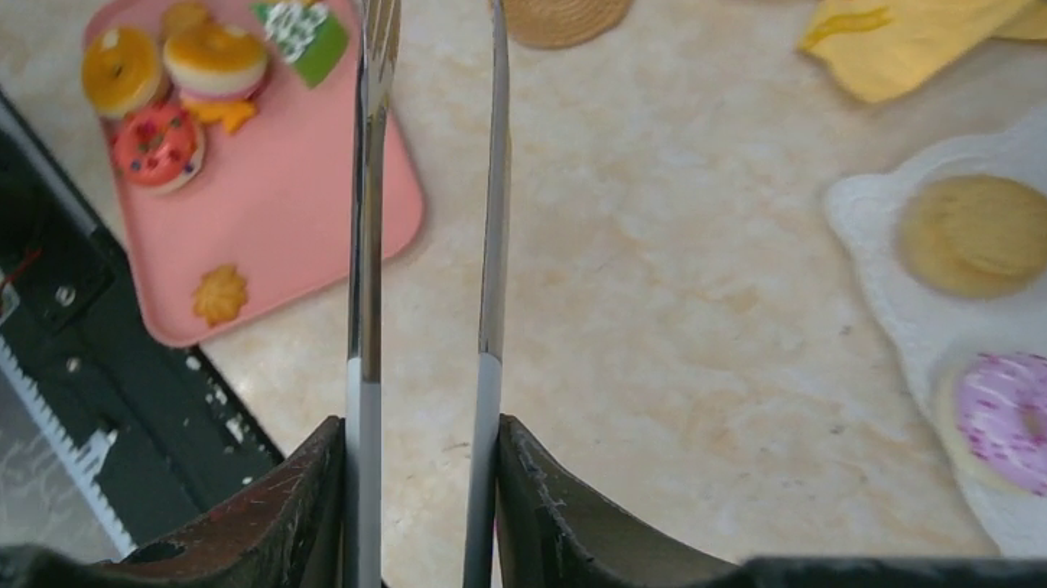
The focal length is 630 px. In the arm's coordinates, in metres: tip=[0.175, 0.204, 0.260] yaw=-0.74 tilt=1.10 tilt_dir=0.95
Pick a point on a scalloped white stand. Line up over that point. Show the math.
Scalloped white stand: at (937, 324)
Spot straight below the gripper: (522, 462)
Offset right in the picture: about 0.228 m
Offset up in the picture: about 0.070 m
Picture right, in the arm's axes = (cos(yaw), sin(yaw)) = (cos(-0.74), sin(-0.74)) = (0.738, -0.674)
Picture up, in the arm's axes = (-sin(yaw), cos(yaw)) = (0.674, 0.738)
Move = offset right * picture right + offset up * picture up = 0.228 * (0.738, -0.674) + 0.070 * (0.674, 0.738) = (0.215, -0.102) m
New position = tip + move = (0.175, 0.204) + (0.215, -0.102) = (0.390, 0.102) m
Distance to move = sqrt(0.215^2 + (-0.102)^2) = 0.238 m
Lined up before the move (within 0.02 m)? 0.238 >= 0.02, so no
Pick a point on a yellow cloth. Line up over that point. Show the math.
Yellow cloth: at (885, 35)
Spot straight below the gripper: (522, 462)
Offset right in the picture: about 0.222 m
Offset up in the picture: about 0.242 m
Picture right, in the arm's axes = (cos(yaw), sin(yaw)) = (cos(-0.74), sin(-0.74)) = (0.738, -0.674)
Picture up, in the arm's axes = (-sin(yaw), cos(yaw)) = (0.674, 0.738)
Move = offset right * picture right + offset up * picture up = 0.222 * (0.738, -0.674) + 0.242 * (0.674, 0.738) = (0.327, 0.029) m
New position = tip + move = (0.175, 0.204) + (0.327, 0.029) = (0.502, 0.233) m
Distance to move = sqrt(0.327^2 + 0.029^2) = 0.328 m
Lined up before the move (within 0.02 m)? 0.328 >= 0.02, so no
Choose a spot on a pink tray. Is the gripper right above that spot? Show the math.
Pink tray: at (260, 214)
Spot straight below the gripper: (522, 462)
Offset right in the picture: about -0.184 m
Offset up in the picture: about 0.177 m
Picture right, in the arm's axes = (cos(yaw), sin(yaw)) = (cos(-0.74), sin(-0.74)) = (0.738, -0.674)
Picture up, in the arm's axes = (-sin(yaw), cos(yaw)) = (0.674, 0.738)
Move = offset right * picture right + offset up * picture up = -0.184 * (0.738, -0.674) + 0.177 * (0.674, 0.738) = (-0.016, 0.255) m
New position = tip + move = (0.175, 0.204) + (-0.016, 0.255) = (0.159, 0.459) m
Distance to move = sqrt((-0.016)^2 + 0.255^2) = 0.256 m
Lined up (within 0.02 m)? 0.256 >= 0.02, so no
